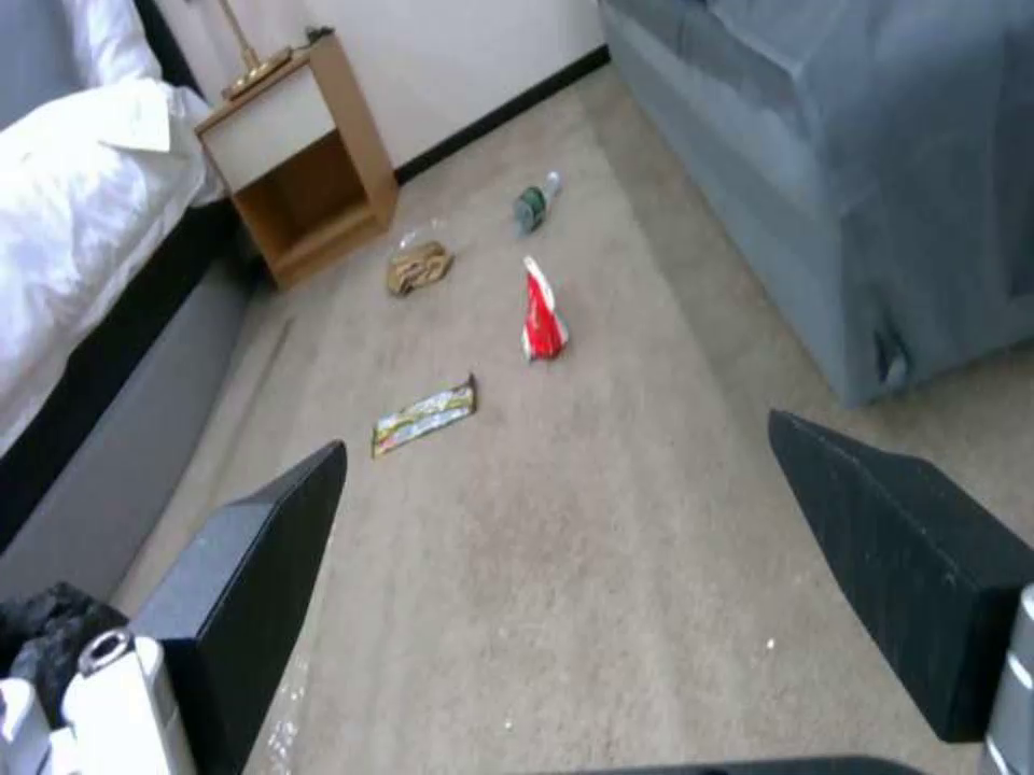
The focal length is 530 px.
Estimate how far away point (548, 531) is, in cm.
66.9
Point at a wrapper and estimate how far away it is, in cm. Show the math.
Position in the image: (425, 416)
Edges: (372, 443), (475, 392)
Span in the image = √((475 - 372)² + (443 - 392)²) = 115 px
Real span ≈ 20.2 cm
Distance = focal length × real span / span in the image = 530 × 20.2 / 115 = 93.1 cm
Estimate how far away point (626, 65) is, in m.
1.311
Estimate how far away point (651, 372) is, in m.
0.771
